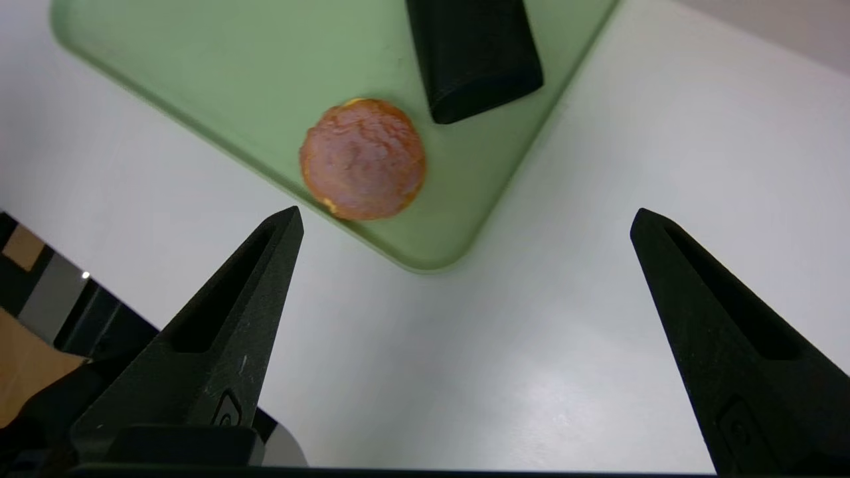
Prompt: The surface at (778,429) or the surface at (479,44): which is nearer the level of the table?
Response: The surface at (479,44) is lower.

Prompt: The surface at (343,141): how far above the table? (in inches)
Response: It's 2.4 inches up.

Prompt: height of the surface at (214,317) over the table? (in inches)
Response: Its height is 8.1 inches.

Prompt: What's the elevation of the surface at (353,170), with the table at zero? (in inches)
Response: It's 2.3 inches up.

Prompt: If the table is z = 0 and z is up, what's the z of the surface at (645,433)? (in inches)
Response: It's 0.0 inches up.

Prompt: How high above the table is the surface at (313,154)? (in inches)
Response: It's 2.1 inches up.

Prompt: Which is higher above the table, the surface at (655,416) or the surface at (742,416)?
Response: The surface at (742,416) is higher.

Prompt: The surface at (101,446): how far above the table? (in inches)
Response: It's 9.1 inches up.

